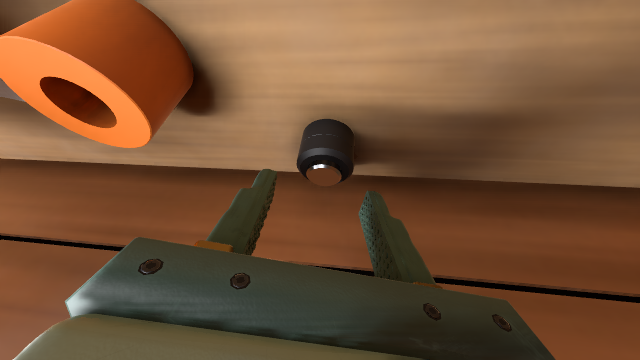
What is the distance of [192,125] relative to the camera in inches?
7.02

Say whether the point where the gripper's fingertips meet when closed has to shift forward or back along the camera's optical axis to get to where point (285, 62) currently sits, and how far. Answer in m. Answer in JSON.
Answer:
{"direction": "back", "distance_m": 0.024}

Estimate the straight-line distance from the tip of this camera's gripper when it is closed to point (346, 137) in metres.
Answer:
0.04

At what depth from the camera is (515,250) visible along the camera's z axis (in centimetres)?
17.5

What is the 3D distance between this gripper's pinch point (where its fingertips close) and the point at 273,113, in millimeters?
65

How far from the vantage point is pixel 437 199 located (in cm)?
20.5

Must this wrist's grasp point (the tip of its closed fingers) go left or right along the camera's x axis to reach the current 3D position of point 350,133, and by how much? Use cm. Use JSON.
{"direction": "right", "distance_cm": 2.2}

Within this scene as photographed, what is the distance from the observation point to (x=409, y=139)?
6.50 inches

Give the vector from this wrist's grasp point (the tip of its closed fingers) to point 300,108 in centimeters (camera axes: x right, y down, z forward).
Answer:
(-1.3, -5.7, 0.1)

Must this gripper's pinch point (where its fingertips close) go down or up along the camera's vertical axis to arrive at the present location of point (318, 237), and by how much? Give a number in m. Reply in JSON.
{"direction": "down", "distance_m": 0.040}

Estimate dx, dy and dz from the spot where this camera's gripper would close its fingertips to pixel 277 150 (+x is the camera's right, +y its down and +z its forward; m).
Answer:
(-0.036, -0.034, 0.039)

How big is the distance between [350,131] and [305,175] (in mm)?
45

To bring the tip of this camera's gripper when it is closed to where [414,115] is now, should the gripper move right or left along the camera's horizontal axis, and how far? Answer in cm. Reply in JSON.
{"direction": "right", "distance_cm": 6.2}

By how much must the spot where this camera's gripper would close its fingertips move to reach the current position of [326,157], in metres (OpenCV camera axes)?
(0.004, -0.023, -0.008)

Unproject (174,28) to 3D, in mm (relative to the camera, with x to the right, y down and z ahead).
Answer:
(-77, -80, 120)

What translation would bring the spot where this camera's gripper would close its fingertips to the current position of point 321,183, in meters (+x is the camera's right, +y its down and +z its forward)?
(0.001, -0.007, 0.007)

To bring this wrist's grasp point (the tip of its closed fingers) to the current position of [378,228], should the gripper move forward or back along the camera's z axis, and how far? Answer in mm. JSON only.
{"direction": "back", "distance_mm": 34}

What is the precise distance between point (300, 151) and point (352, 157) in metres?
0.04

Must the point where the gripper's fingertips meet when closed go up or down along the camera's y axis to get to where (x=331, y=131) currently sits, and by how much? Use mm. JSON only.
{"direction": "up", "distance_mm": 41}

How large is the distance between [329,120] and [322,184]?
0.04 meters
